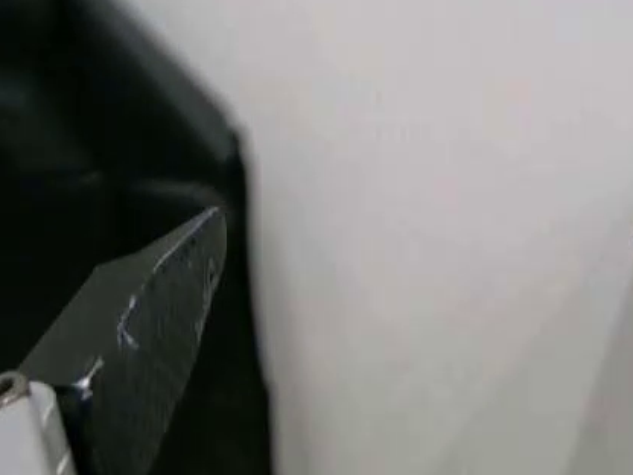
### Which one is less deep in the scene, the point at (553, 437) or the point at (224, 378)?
the point at (224, 378)

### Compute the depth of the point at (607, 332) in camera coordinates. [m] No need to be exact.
around 0.40 m

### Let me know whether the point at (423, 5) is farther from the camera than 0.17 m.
yep

